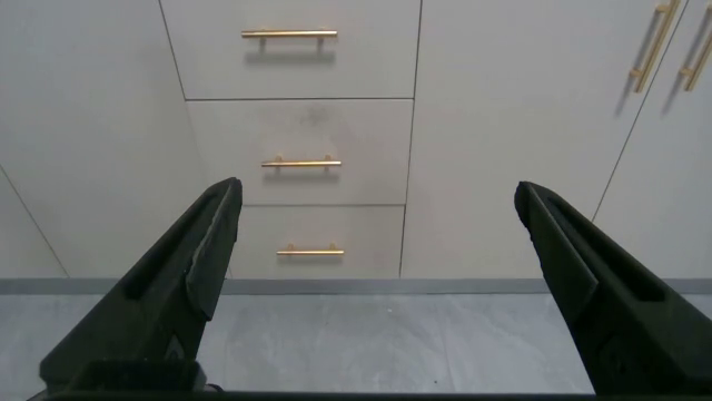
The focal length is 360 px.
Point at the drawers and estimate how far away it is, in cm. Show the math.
Pixel: (300, 133)
Opposite edges: (200, 153), (407, 153)
Size in the image = 407 - 200 = 207 px
True size ~ 39.6 cm
Distance = focal length * true size / size in the image = 360 * 39.6 / 207 = 68.9 cm
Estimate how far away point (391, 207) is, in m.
0.78
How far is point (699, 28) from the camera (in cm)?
56.0
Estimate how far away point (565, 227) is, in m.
0.10
